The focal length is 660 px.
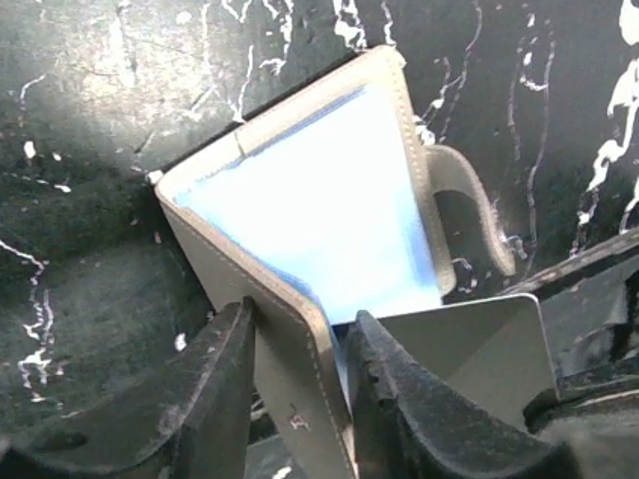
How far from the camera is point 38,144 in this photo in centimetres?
15.8

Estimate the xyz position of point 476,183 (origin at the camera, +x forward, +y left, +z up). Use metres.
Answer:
(0.251, -0.060, 0.021)

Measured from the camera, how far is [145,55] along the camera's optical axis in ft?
0.54

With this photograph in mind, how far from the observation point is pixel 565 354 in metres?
0.35

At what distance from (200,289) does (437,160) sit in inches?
3.84

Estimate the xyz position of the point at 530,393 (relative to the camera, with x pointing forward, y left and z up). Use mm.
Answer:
(159, -51, -37)

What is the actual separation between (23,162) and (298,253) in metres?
0.09

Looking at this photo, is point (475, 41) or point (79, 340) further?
point (475, 41)

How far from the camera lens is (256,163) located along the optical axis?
19.4 centimetres

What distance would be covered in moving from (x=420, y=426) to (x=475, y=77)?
0.18m

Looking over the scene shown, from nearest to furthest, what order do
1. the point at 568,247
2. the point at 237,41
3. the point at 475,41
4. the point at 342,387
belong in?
the point at 342,387
the point at 237,41
the point at 475,41
the point at 568,247

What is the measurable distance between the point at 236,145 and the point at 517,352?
9.5cm

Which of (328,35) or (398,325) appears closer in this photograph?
(398,325)

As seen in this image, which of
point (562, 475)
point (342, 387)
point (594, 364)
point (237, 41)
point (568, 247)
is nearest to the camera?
point (562, 475)

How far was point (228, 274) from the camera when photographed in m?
0.16

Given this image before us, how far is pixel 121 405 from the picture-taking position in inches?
3.55

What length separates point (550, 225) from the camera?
294 mm

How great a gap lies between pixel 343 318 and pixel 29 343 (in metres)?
0.11

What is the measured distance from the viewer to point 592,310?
347mm

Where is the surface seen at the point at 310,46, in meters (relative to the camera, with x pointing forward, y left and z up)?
(0.190, 0.003, 0.056)

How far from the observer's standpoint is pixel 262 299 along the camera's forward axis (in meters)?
0.14

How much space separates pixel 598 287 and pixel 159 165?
9.94 inches

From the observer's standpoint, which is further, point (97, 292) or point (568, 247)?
point (568, 247)
